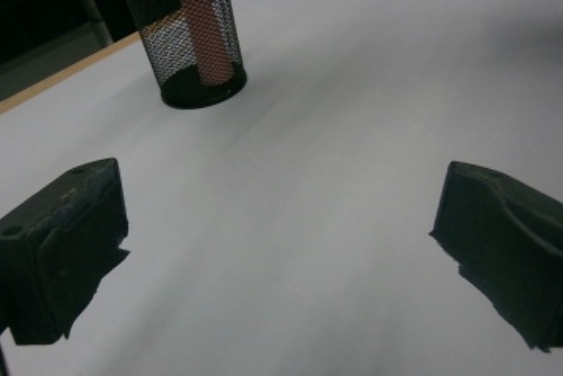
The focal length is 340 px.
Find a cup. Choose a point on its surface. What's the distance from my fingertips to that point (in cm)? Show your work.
Where the fingertips would meet: pixel (271, 173), depth ≈ 10.8 cm
Cup: pixel (194, 55), depth ≈ 27.9 cm
Forward = object depth - fingertip depth = 27.9 - 10.8 = 17.1 cm
Right of the fingertips ≈ -5.6 cm
Down from the fingertips ≈ -10.4 cm
Distance = √(forward² + right² + down²) = √(17.1² + (-5.6)² + (-10.4)²) = 20.8 cm
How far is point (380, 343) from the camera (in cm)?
13.4
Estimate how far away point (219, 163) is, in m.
0.24
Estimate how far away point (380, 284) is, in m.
0.15
